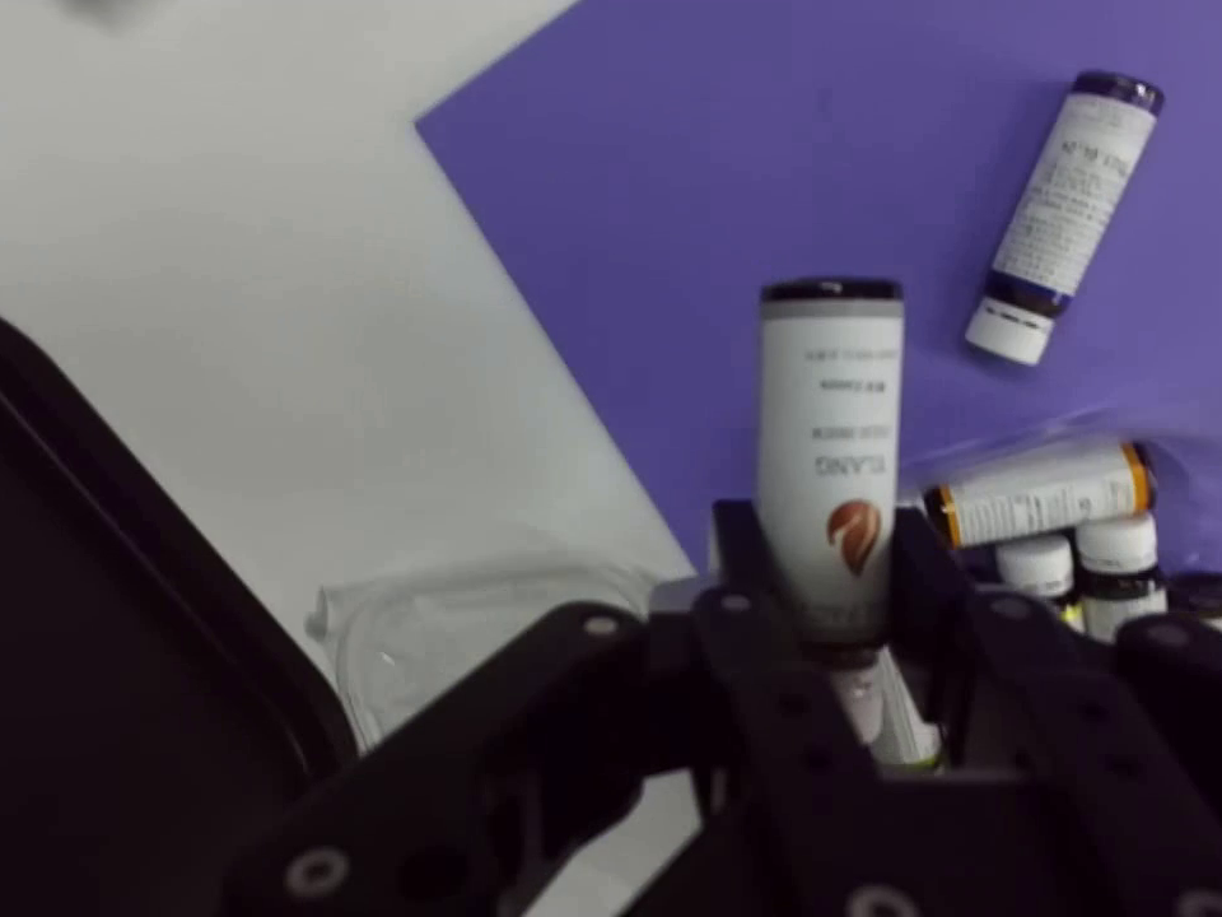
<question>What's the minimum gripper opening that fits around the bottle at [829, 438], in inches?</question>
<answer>~0.9 inches</answer>
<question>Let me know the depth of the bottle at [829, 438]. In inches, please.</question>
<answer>~5.7 inches</answer>
